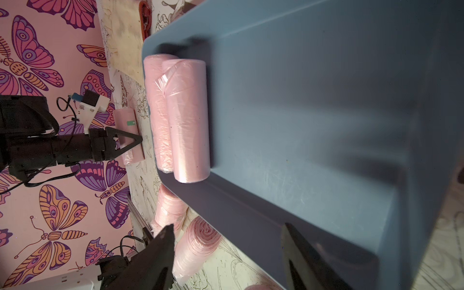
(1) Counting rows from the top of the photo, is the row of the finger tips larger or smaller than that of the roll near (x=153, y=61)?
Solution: The row number is larger for the finger tips.
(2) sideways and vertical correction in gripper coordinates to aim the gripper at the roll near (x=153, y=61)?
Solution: Move the gripper 3.5 inches left and 3.2 inches up.
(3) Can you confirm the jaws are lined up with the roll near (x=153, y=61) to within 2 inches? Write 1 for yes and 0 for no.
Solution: 0
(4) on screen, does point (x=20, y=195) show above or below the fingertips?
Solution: Point (x=20, y=195) appears above the fingertips in the frame.
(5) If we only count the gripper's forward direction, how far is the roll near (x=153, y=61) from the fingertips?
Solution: 5.7 inches from the fingertips.
